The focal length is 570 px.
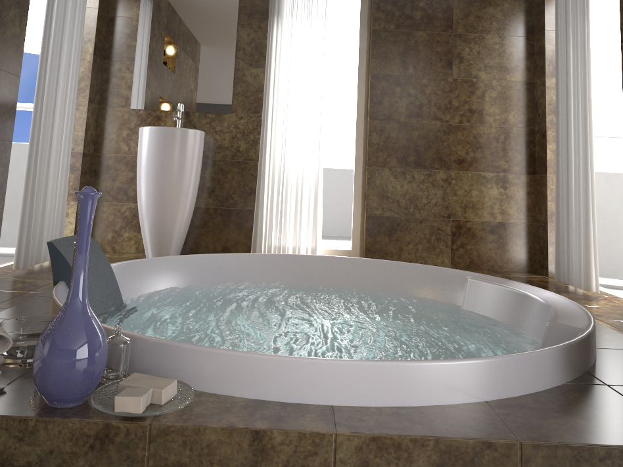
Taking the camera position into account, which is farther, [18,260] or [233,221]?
[233,221]

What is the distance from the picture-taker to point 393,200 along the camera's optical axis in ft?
14.1

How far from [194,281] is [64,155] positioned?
158 cm

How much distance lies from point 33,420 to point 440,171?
3.58 m

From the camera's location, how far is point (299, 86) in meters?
4.22

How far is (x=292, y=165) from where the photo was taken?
4241 mm

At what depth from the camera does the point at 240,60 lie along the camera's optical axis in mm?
4200

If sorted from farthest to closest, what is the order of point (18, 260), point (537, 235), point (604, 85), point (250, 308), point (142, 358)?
point (537, 235) > point (604, 85) > point (18, 260) > point (250, 308) > point (142, 358)

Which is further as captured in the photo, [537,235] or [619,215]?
[537,235]

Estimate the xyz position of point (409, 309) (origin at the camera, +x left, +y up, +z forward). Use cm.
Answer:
(-40, -30, 246)

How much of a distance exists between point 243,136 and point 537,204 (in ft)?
7.39

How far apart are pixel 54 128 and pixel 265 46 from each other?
1647 mm

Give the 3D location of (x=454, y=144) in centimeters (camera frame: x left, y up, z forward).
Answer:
(-109, 67, 428)

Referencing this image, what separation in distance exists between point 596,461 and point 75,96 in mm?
3502

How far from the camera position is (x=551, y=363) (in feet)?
4.70

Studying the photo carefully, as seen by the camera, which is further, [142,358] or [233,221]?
[233,221]

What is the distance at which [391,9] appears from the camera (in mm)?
4182

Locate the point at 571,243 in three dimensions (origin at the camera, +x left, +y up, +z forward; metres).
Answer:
(-1.62, -0.05, 3.67)

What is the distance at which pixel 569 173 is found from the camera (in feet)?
12.0

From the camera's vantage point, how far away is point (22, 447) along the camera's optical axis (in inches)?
44.4

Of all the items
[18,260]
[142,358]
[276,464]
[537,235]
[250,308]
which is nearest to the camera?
[276,464]

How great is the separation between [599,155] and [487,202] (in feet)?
2.74

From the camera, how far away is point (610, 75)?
3.88 m
